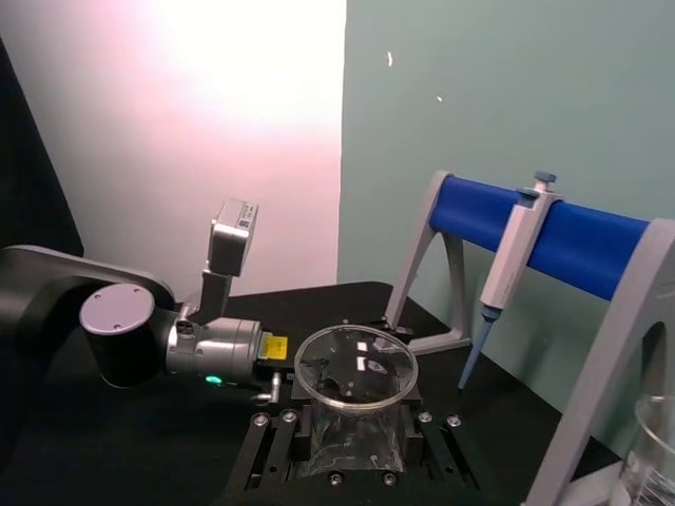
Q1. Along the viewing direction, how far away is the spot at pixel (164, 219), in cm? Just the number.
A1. 102.0

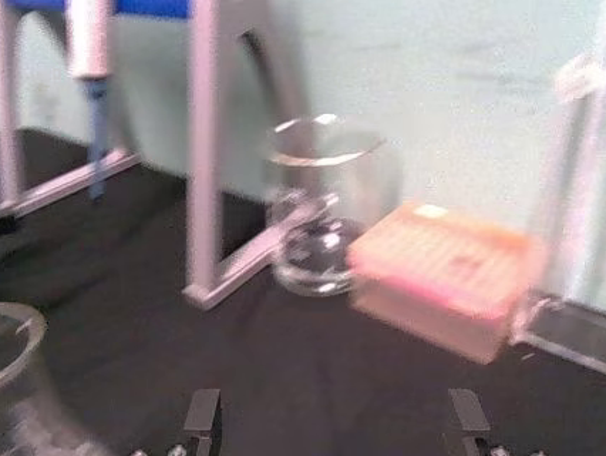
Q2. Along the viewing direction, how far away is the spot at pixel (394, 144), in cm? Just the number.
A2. 45.4

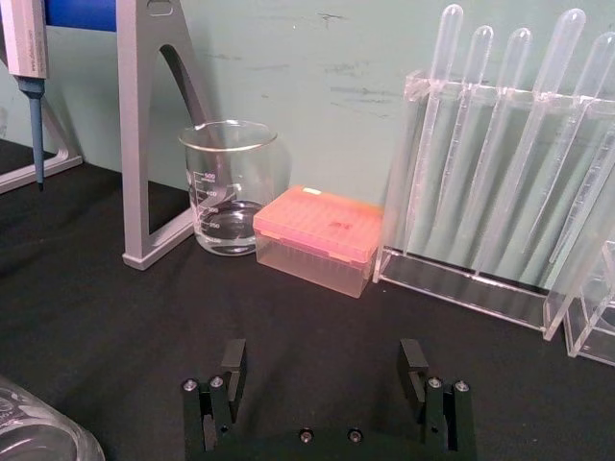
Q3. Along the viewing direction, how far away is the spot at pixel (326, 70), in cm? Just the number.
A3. 35.6

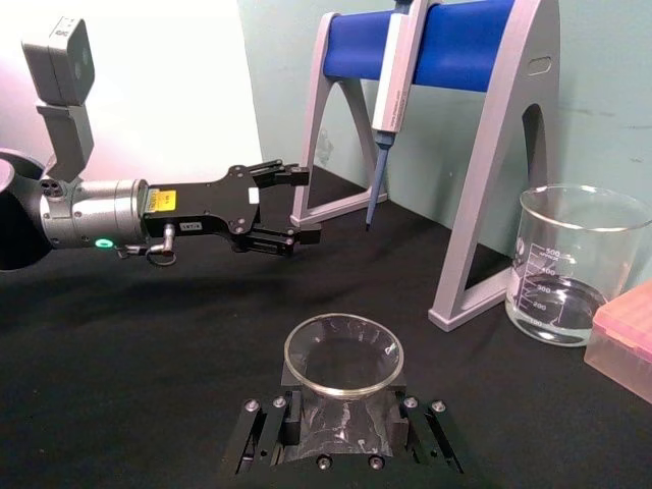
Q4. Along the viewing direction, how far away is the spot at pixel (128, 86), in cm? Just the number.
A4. 92.2

